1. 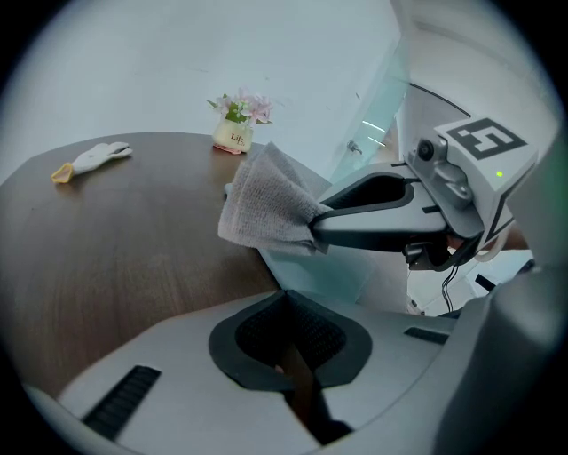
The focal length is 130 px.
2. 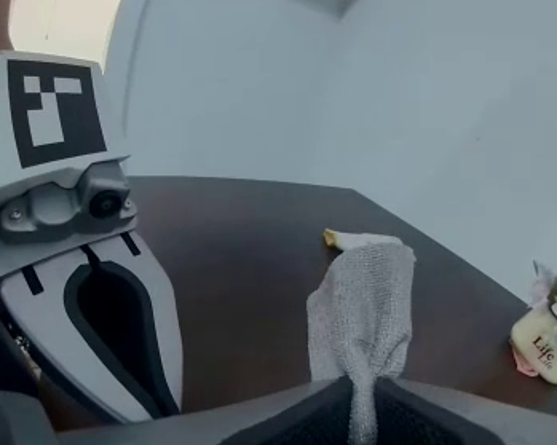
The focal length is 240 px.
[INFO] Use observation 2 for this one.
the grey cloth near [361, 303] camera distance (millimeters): 110
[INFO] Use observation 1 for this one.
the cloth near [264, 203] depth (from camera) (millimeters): 89
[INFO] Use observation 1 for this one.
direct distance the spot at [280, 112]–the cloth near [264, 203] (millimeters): 794
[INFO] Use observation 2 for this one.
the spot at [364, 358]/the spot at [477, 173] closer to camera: spot at [364, 358]
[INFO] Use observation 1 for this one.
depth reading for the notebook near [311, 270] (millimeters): 144
